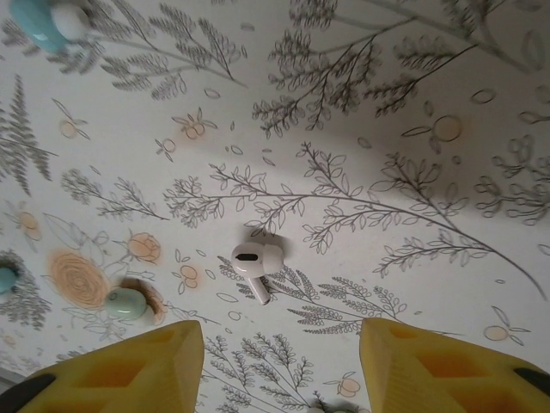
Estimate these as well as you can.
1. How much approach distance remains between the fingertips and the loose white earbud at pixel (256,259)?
about 48 mm
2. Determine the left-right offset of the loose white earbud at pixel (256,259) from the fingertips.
left by 10 mm
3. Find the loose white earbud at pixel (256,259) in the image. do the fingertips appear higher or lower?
lower
